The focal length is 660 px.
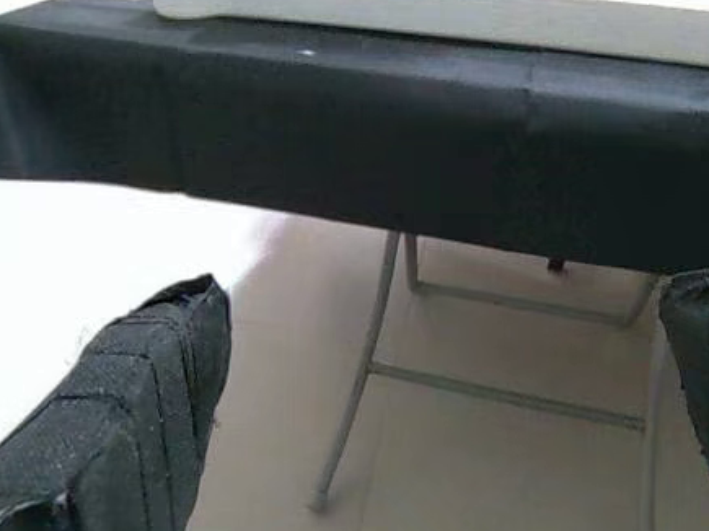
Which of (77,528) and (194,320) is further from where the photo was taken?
(194,320)

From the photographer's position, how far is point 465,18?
1.418 feet

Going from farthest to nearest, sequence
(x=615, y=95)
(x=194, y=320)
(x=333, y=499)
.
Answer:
(x=333, y=499), (x=615, y=95), (x=194, y=320)

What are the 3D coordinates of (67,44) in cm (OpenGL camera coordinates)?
(-20.6, 15.9, -47.2)

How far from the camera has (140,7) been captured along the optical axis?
1.713ft

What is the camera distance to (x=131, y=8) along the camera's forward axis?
517 millimetres

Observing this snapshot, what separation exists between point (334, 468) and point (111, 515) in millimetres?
1001

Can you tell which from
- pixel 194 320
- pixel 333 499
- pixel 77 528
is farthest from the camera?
pixel 333 499

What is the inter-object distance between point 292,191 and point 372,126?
78 mm

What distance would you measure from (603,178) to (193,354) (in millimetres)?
340

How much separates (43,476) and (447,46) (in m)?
0.421

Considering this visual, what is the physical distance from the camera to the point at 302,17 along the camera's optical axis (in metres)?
0.473

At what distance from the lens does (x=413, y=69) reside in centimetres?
40.8

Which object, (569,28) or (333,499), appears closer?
(569,28)

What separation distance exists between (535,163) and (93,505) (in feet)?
1.177

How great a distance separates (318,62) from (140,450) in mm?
376

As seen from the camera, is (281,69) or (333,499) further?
(333,499)

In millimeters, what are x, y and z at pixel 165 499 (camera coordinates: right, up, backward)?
(-22, -27, -80)

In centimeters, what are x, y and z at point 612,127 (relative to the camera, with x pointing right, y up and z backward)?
(14.8, 8.0, -36.7)

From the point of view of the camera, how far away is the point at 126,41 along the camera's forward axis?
0.459 m

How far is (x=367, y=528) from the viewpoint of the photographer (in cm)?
94.9

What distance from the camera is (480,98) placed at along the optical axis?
38.7 centimetres

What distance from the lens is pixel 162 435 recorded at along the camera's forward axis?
0.079m
